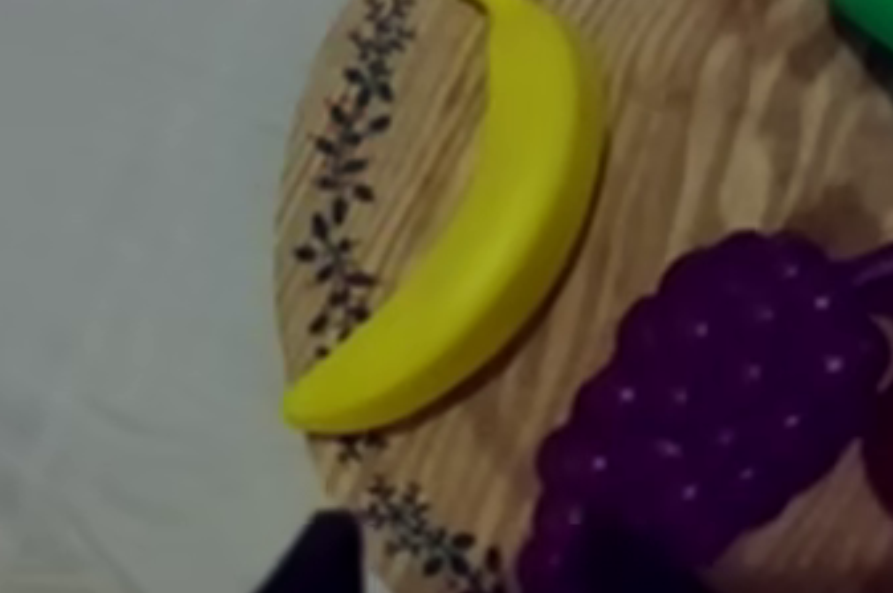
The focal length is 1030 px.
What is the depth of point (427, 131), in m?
0.335
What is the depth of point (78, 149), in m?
0.400
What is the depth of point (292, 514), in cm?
34.1
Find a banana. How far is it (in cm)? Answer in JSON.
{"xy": [467, 297], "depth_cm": 29.0}
